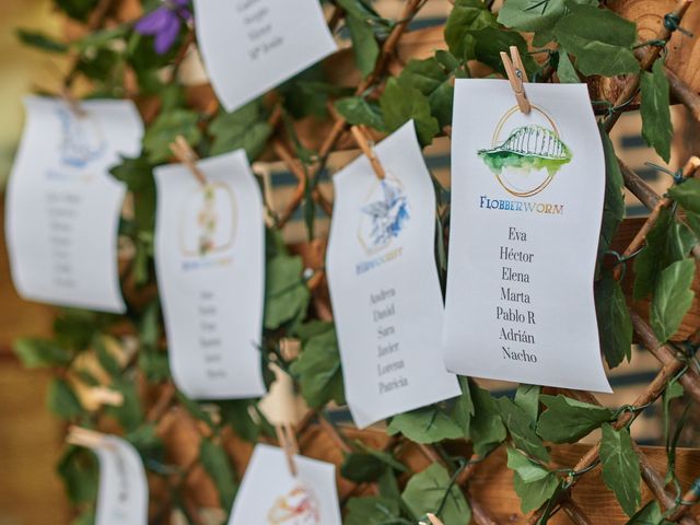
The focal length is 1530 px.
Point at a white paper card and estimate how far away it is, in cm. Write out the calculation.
Position in the image: (525, 235)
Opposite edges: (527, 84), (527, 382)
Span in the image = 382 - 84 = 298 px
Actual span ≈ 14.5 cm
Depth = focal length × actual span / span in the image = 1530 × 14.5 / 298 = 74.4 cm
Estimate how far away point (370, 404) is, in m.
0.86
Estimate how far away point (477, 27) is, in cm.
77.4
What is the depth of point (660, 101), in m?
0.70
